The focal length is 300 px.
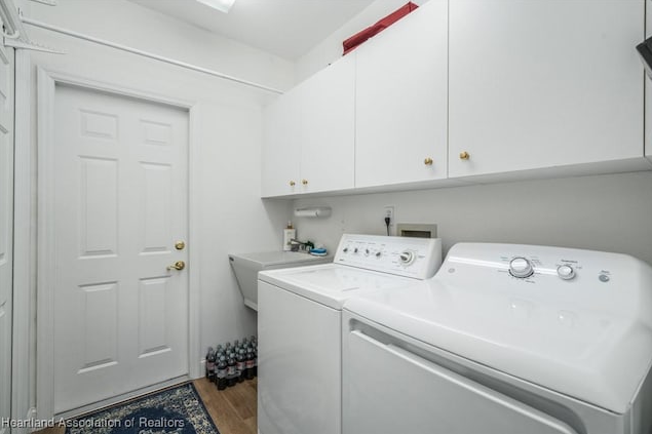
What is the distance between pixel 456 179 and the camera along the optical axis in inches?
49.0

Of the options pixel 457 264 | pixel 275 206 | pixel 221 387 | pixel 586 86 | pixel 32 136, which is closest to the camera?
pixel 586 86

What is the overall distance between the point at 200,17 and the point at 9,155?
151 centimetres

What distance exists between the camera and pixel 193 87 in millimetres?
2317

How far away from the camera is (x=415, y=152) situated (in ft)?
4.44

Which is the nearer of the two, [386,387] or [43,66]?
[386,387]

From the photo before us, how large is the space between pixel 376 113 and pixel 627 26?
3.00ft

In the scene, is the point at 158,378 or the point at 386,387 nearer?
the point at 386,387

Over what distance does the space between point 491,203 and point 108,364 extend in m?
2.61

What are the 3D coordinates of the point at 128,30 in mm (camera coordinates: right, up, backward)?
(-1361, 1290, -2061)

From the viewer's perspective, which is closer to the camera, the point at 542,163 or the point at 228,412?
the point at 542,163

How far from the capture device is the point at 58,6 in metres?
1.83

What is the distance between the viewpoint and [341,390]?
3.52 feet

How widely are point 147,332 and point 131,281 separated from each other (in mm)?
403

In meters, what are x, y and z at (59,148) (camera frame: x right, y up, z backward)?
(-1.68, 0.43, -1.89)

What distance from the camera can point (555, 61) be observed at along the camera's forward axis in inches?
36.9

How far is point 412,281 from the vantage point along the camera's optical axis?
137cm

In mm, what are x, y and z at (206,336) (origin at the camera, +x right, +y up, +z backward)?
(-948, -949, -2380)

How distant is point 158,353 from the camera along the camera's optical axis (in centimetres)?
224

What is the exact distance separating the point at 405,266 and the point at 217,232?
160 cm

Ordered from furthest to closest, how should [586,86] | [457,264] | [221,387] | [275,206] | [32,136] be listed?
[275,206] > [221,387] > [32,136] > [457,264] > [586,86]

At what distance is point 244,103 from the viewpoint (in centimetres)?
256

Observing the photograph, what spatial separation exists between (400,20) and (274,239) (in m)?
1.93
